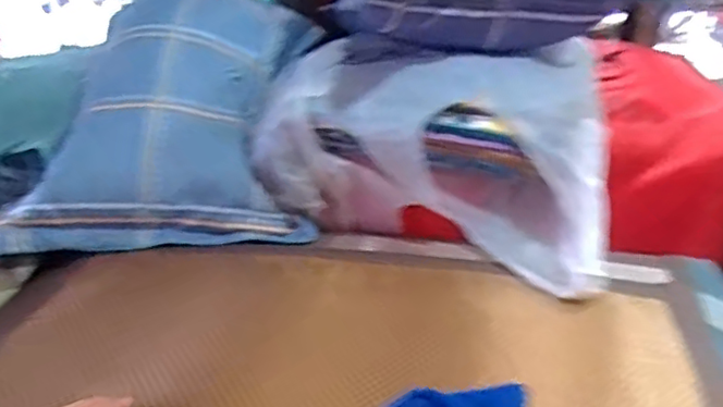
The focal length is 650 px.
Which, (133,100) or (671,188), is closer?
(671,188)

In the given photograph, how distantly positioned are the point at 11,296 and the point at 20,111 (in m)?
0.302

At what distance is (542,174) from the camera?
30.01 inches

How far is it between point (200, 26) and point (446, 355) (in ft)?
2.272

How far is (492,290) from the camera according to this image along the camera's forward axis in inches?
28.42

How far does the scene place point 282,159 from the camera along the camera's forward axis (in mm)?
864

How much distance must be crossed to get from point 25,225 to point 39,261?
49 mm

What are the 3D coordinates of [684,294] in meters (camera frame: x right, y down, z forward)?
(0.366, 0.103, 0.742)

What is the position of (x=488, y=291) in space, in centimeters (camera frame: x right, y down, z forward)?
(13.9, 9.6, 71.7)

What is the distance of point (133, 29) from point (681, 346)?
89.3cm

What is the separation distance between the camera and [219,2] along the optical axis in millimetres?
1148

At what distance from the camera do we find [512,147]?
2.526 ft

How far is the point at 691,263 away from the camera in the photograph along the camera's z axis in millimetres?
803

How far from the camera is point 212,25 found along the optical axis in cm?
109.3

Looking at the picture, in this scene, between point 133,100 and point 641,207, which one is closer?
point 641,207

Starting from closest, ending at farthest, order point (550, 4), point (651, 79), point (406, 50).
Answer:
point (550, 4) → point (406, 50) → point (651, 79)

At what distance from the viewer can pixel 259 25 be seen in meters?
1.112

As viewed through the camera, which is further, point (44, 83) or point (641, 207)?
point (44, 83)

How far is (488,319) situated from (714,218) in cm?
37.5

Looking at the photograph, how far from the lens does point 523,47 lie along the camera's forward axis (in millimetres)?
832

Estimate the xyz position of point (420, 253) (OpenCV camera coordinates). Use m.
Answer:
(0.074, 0.062, 0.814)

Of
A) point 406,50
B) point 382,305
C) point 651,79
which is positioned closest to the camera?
point 382,305

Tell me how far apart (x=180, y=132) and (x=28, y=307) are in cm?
29.8
